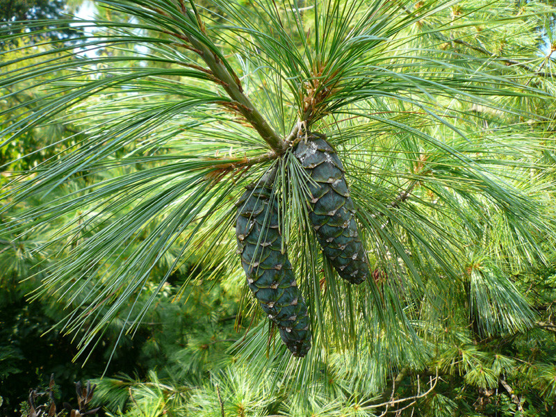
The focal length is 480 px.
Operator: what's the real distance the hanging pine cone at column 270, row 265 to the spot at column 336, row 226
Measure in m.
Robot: 0.068 metres
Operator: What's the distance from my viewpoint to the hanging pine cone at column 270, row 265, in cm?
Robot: 42.7 centimetres
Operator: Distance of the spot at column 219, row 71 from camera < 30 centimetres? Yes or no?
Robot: No
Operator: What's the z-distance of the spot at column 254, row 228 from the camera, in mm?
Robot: 431 millimetres
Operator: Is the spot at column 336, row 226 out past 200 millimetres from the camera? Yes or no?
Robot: Yes
